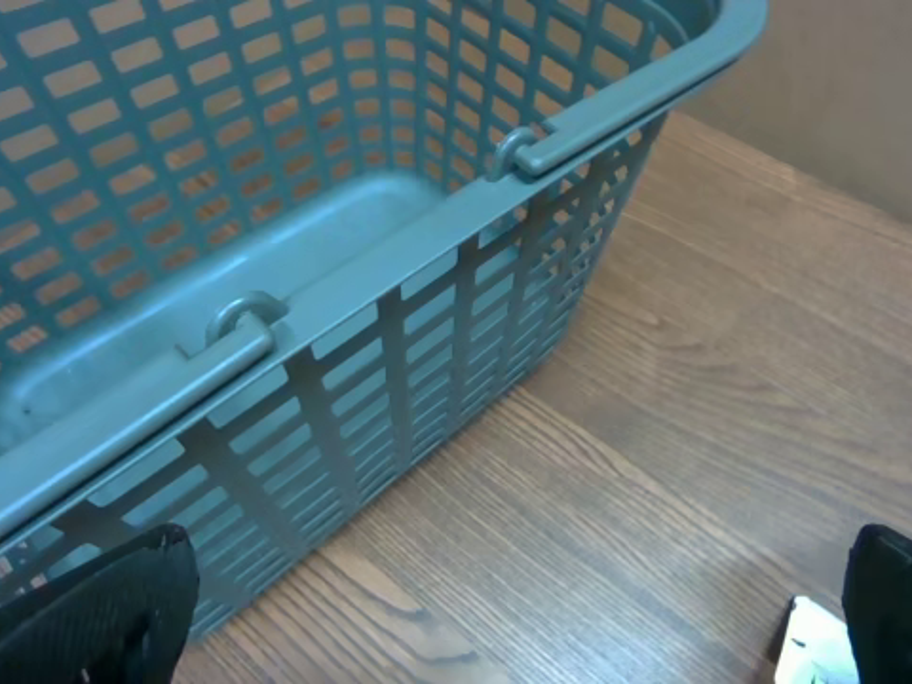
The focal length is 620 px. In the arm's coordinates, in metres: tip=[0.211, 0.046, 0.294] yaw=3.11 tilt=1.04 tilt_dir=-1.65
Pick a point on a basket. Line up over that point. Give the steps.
Basket: at (261, 202)
Going straight down, the gripper lands: below the image
Gap right in the image: about -0.165 m
Gap up in the image: about 0.316 m
Image right, in the arm's axes = (cos(yaw), sin(yaw)) = (cos(3.11), sin(3.11)) = (-1.000, 0.032)
Image up, in the arm's axes = (-sin(yaw), cos(yaw)) = (-0.032, -1.000)
Move = gap right * image right + gap up * image up = -0.165 * (-1.000, 0.032) + 0.316 * (-0.032, -1.000) = (0.155, -0.321) m
Target = tip + move = (0.211, 0.046) + (0.155, -0.321) = (0.366, -0.275) m
Distance to move = sqrt(0.155^2 + (-0.321)^2) = 0.356 m
Lined up to begin with (within 0.02 m)? 0.356 >= 0.02, so no
